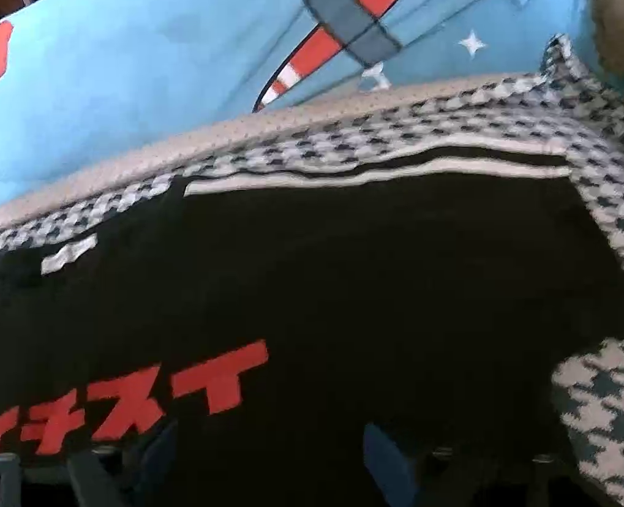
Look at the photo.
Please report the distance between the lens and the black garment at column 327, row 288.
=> 21.8 centimetres.
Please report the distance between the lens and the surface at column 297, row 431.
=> 16.8 centimetres.
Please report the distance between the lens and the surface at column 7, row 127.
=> 32.9 centimetres.
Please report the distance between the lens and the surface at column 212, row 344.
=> 20.5 centimetres.
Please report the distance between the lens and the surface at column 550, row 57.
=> 37.4 centimetres.
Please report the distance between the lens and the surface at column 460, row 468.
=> 8.0 centimetres.
